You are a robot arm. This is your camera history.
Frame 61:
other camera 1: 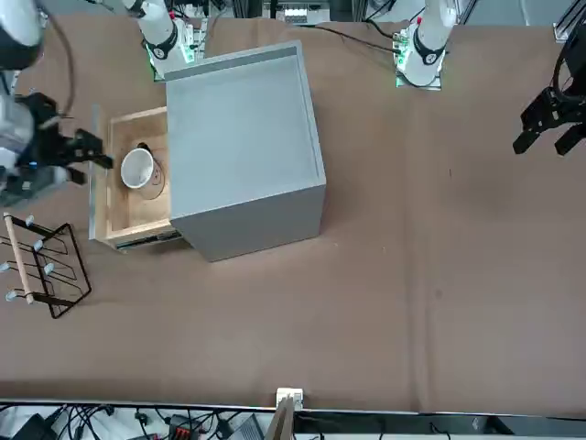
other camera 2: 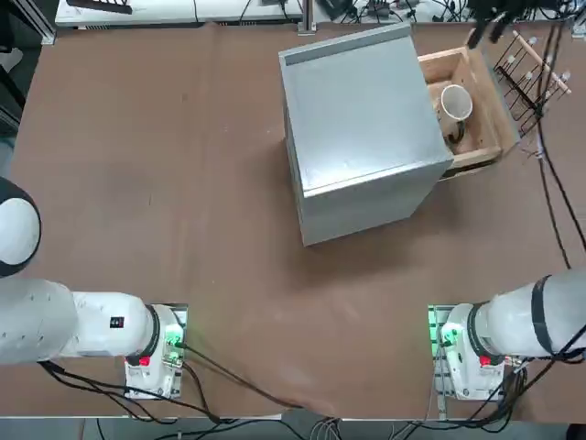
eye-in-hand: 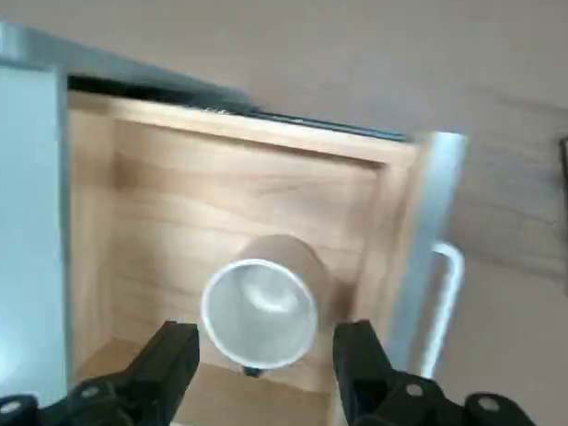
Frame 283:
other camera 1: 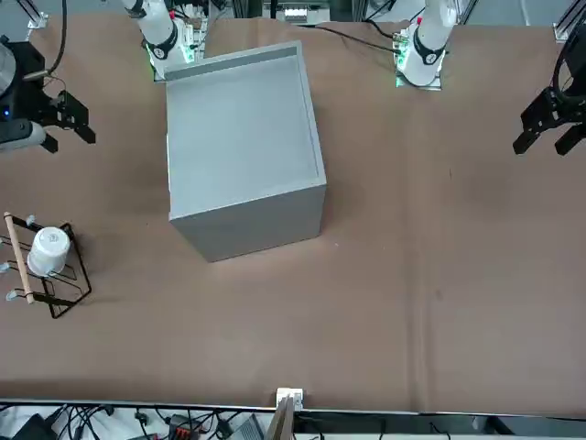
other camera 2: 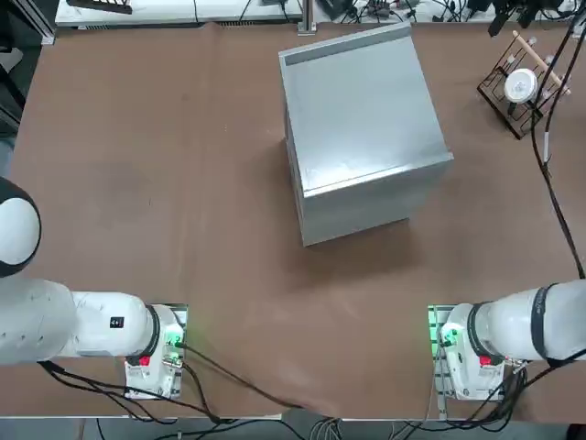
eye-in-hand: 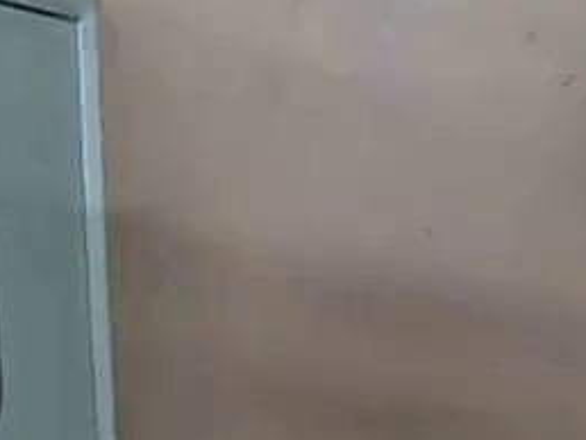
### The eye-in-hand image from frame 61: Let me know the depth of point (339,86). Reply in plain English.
Along the camera's viewing axis, point (339,86) is 47.3 cm out.

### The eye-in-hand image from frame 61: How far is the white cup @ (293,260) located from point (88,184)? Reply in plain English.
In the real scene, the white cup @ (293,260) and point (88,184) are separated by 21.8 cm, point to point.

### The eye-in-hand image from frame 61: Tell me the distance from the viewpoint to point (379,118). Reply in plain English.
The range from the camera to point (379,118) is 47.1 cm.

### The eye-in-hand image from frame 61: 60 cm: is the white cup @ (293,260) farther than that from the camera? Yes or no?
No

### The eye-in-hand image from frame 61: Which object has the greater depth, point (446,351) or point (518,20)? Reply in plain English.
Of the pair point (446,351) and point (518,20), the one farther out is point (446,351).

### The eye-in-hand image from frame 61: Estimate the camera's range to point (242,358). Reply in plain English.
In camera coordinates, point (242,358) has a depth of 29.0 cm.

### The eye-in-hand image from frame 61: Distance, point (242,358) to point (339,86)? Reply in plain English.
The actual distance between point (242,358) and point (339,86) is close to 35.8 cm.

